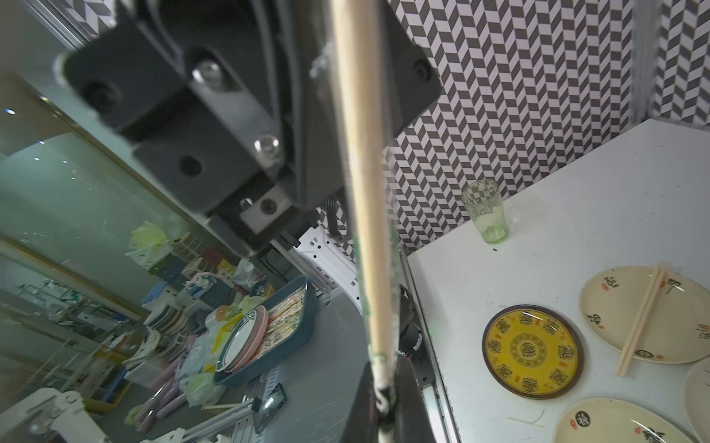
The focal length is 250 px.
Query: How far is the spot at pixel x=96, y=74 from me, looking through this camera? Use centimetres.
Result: 7.0 centimetres
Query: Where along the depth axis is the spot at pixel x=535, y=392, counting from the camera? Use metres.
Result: 0.382 metres
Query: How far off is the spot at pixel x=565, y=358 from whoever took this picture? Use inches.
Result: 15.3 inches
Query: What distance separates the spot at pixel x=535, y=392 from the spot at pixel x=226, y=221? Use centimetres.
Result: 47.9 centimetres
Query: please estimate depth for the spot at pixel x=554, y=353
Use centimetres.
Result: 40.3 centimetres
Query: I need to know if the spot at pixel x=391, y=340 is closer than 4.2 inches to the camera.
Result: Yes
